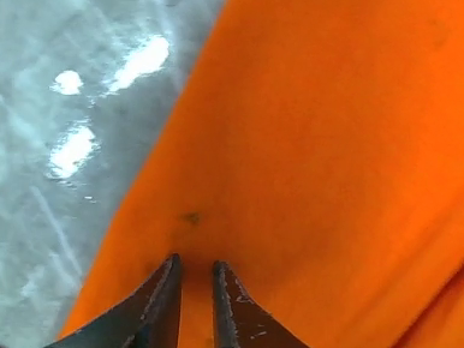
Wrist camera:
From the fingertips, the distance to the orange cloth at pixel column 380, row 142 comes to 69 millimeters.
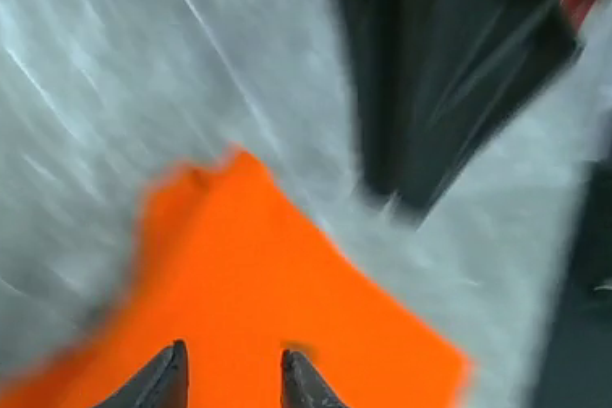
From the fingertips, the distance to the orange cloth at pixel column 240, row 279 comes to 155 millimeters.
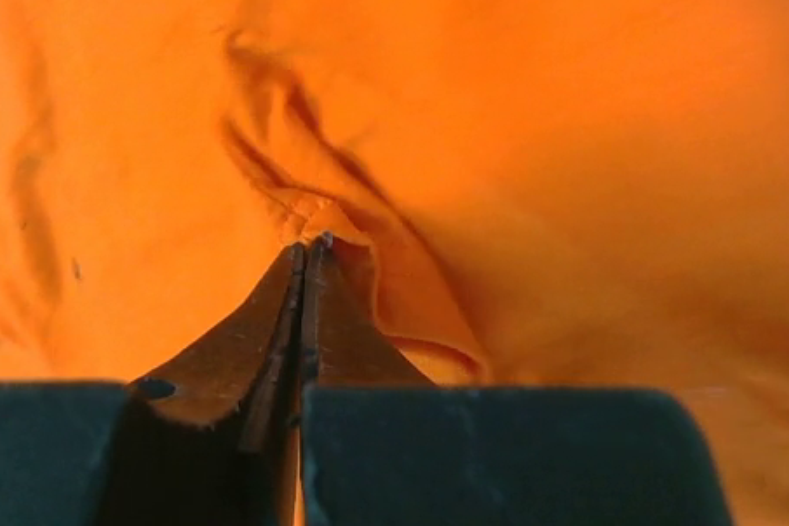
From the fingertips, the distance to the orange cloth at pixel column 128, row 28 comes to 78 millimeters.
